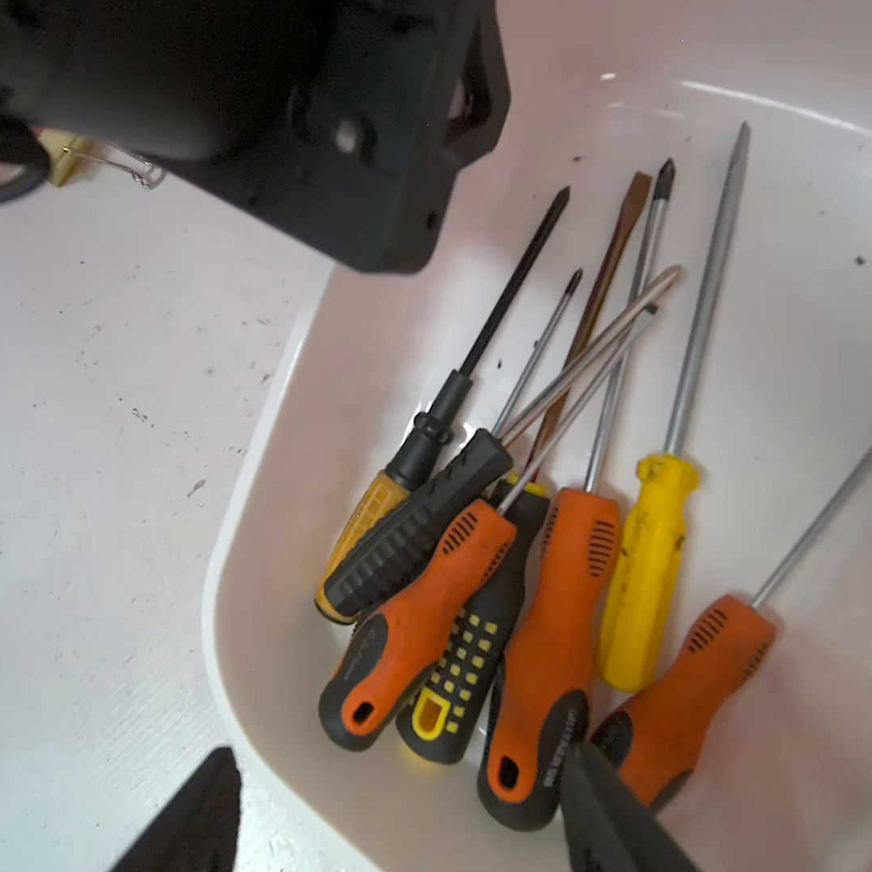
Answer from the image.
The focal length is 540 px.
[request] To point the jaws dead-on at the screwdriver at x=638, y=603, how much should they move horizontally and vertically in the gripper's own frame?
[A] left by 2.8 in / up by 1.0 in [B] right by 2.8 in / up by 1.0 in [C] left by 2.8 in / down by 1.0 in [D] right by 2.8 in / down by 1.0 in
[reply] [D]
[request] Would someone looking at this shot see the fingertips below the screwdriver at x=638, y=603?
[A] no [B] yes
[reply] [B]
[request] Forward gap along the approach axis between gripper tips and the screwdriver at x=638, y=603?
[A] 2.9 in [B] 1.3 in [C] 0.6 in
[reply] [A]
